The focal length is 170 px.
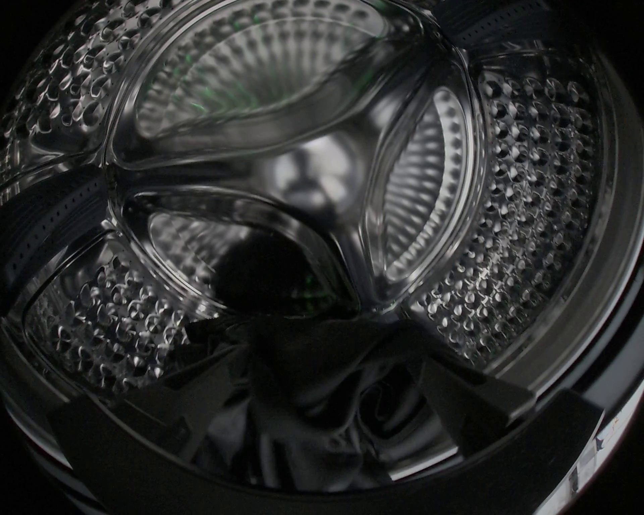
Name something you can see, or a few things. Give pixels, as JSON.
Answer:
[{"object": "drum", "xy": [523, 200]}]

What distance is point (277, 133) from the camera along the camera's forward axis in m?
0.124

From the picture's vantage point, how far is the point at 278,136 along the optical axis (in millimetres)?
125
